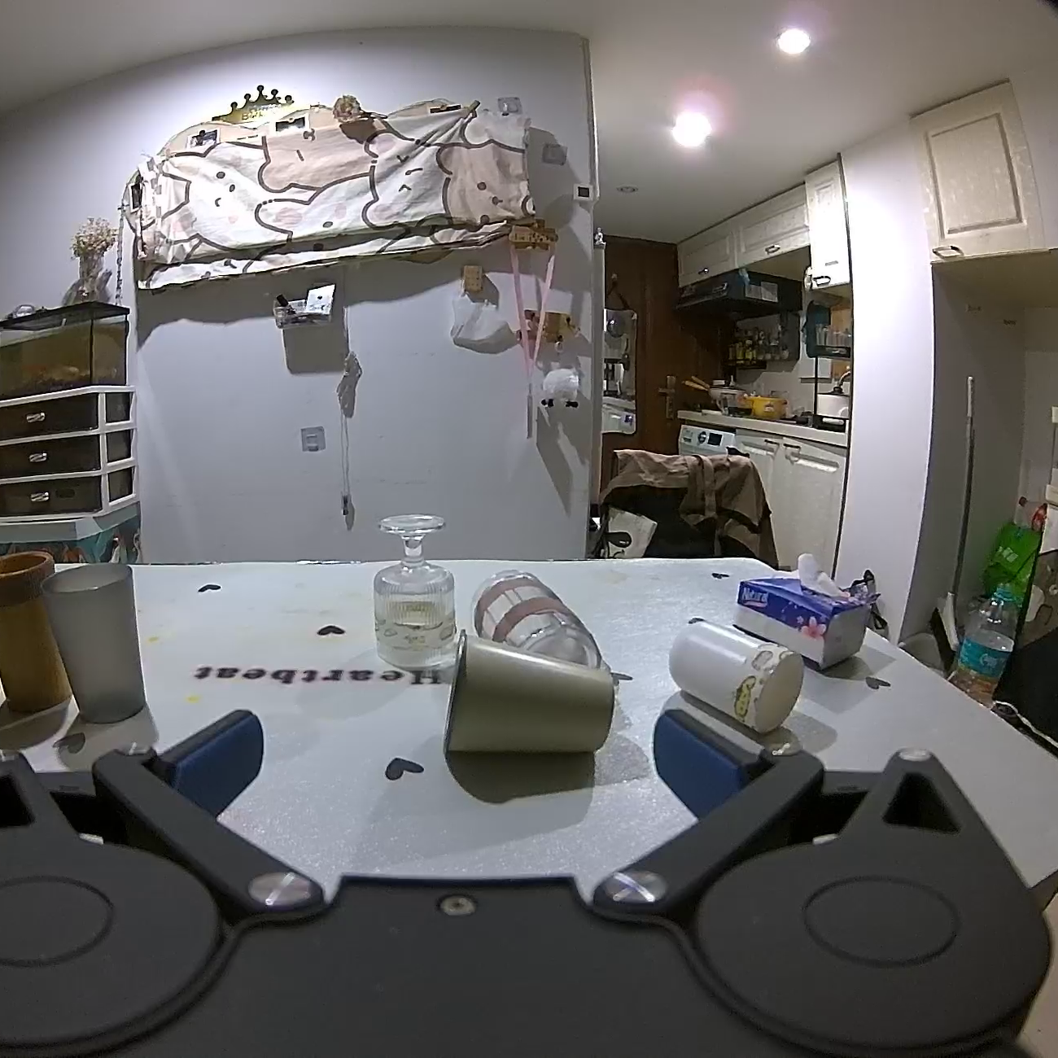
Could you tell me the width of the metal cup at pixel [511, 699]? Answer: Roughly 2.5 inches.
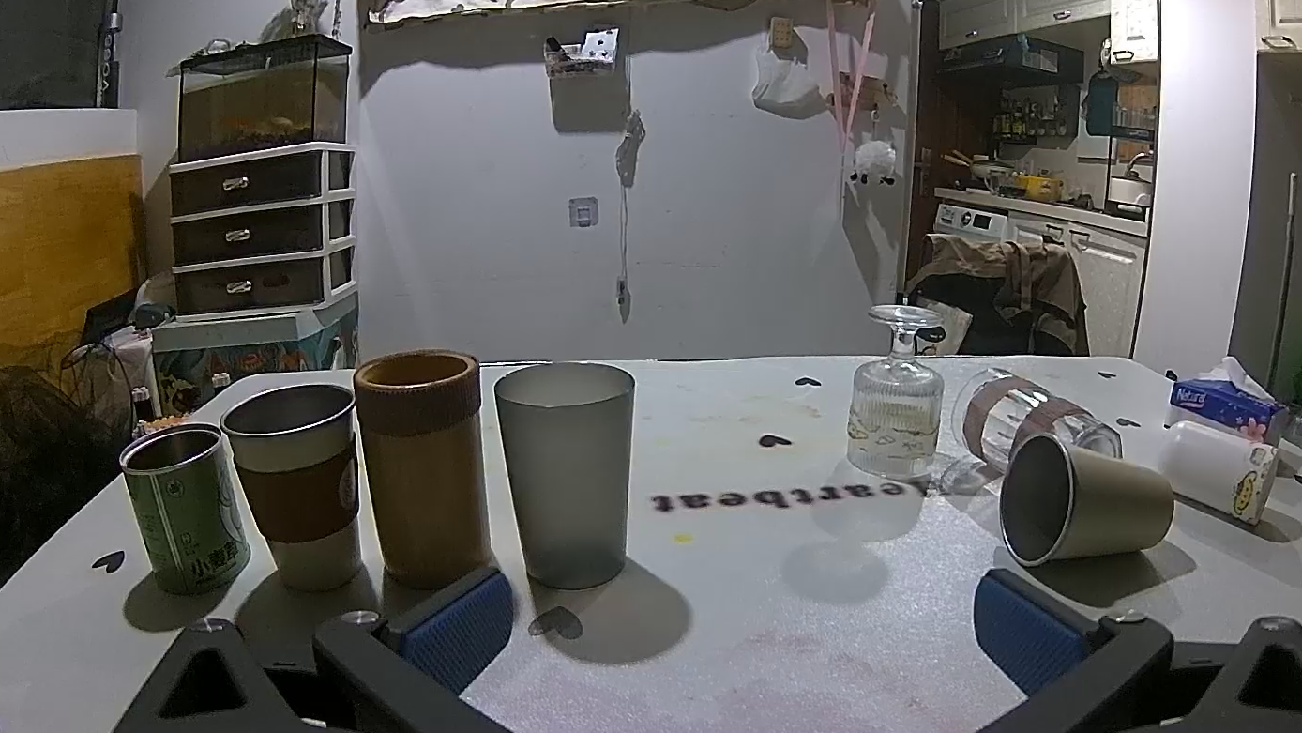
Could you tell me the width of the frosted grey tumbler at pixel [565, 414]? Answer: Roughly 2.5 inches.
